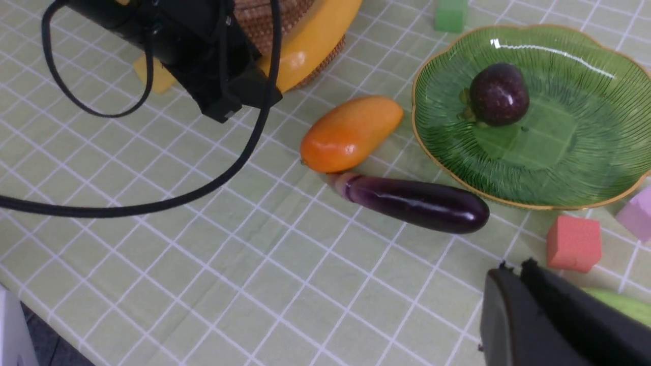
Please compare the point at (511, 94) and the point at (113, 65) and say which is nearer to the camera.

The point at (511, 94).

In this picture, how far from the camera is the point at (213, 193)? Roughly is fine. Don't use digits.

Fifty-one centimetres.

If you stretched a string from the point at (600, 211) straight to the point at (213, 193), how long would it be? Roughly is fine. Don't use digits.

Forty centimetres.

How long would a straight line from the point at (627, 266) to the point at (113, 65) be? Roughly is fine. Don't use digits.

Sixty-six centimetres.

